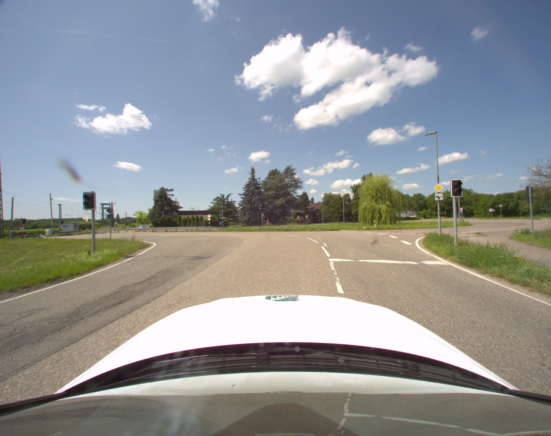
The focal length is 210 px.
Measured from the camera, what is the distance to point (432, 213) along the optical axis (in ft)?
255

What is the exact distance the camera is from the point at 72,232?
38.2m

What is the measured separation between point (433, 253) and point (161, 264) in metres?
10.3

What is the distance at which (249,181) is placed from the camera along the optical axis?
51031 millimetres

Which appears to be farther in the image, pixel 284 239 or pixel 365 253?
pixel 284 239

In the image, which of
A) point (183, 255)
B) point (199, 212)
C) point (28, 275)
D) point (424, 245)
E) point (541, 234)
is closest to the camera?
point (28, 275)

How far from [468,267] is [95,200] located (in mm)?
14181

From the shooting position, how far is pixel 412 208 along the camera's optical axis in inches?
2890

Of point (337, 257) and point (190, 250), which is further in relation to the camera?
point (190, 250)

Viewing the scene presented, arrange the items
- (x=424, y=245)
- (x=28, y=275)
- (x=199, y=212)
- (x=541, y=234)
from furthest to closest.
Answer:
(x=199, y=212) → (x=541, y=234) → (x=424, y=245) → (x=28, y=275)

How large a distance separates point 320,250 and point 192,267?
5196 mm

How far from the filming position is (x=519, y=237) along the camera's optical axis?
453 inches

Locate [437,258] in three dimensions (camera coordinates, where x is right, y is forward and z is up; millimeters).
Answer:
(5489, 7155, -1440)

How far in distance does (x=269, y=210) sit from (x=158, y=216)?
2601 centimetres

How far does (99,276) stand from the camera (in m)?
6.03

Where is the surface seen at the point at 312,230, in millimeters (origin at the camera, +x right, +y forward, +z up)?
(4426, 27682, -1774)

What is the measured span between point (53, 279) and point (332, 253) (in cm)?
918

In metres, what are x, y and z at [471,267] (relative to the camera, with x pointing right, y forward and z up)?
(5.47, 5.87, -1.42)

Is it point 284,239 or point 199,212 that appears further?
point 199,212

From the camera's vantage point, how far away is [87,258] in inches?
328

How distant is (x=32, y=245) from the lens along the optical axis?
19516mm

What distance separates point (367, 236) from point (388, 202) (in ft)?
73.0

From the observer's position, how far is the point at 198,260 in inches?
316
